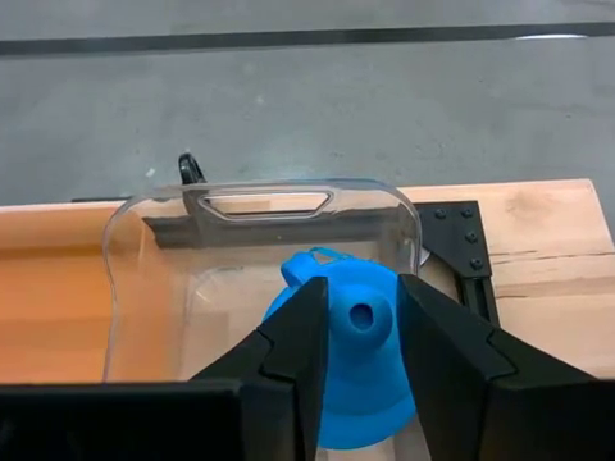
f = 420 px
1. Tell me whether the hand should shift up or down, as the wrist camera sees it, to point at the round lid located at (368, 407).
down
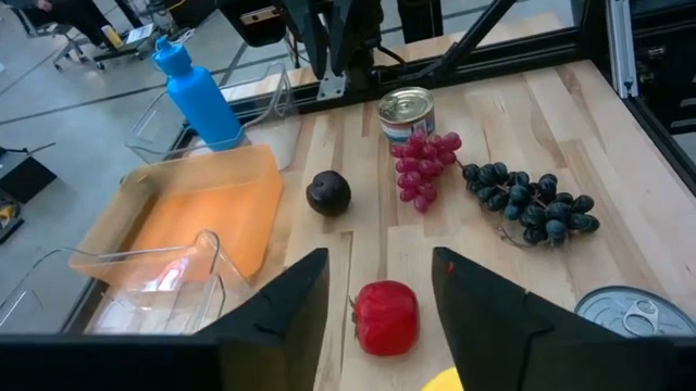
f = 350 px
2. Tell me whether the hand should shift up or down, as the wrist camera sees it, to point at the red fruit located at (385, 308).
down
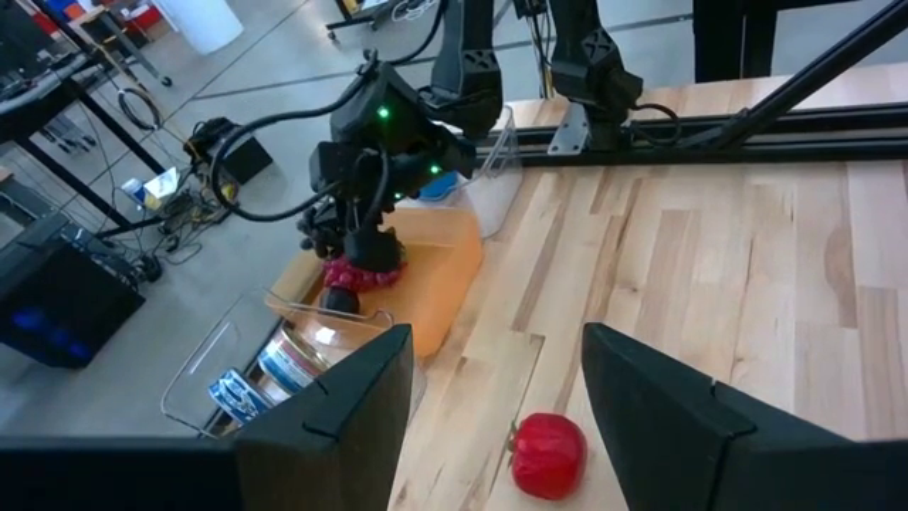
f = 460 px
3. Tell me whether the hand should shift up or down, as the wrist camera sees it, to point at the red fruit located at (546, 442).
down
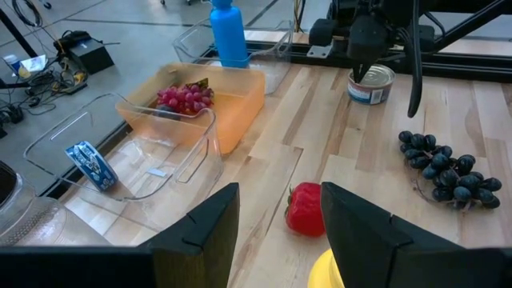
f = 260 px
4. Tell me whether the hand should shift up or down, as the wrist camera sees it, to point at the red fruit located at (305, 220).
down
